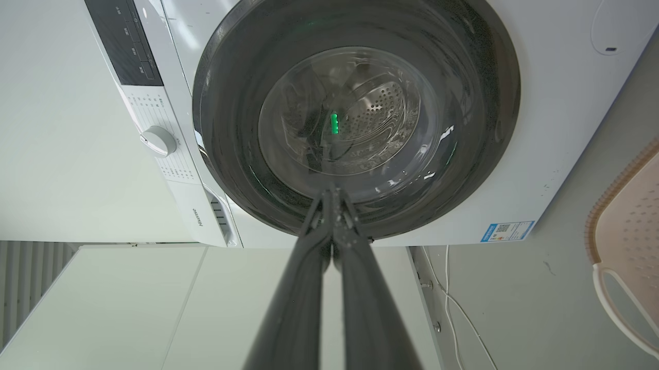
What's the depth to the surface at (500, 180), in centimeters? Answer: 50.3
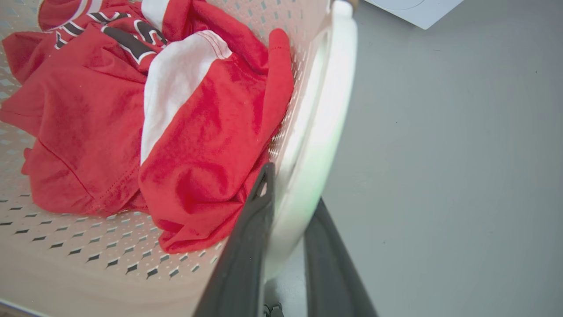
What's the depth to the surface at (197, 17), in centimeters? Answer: 22.8
